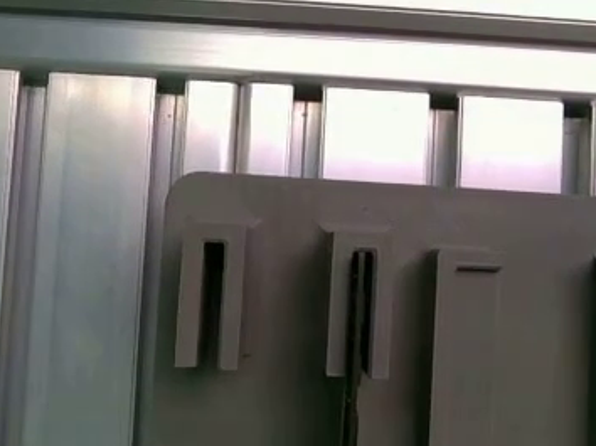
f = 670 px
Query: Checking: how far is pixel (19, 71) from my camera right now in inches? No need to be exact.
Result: Approx. 7 inches
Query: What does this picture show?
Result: A grey board with raised slotted holders, one with a thin dark piece in it, lies against a shiny, grooved metal surface.
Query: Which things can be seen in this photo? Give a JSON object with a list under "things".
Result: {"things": ["grooved metal surface", "grey board", "raised slotted holders", "thin dark piece in a slot"]}
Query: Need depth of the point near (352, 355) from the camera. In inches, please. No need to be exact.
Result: Approx. 6 inches
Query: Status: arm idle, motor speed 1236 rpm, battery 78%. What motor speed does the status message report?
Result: The reported motor speed is 1236 rpm.
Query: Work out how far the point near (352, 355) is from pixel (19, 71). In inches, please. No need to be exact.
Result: Approx. 5 inches
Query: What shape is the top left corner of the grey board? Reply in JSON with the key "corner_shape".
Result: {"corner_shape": "rounded"}
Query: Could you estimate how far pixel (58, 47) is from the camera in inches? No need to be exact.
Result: Approx. 7 inches
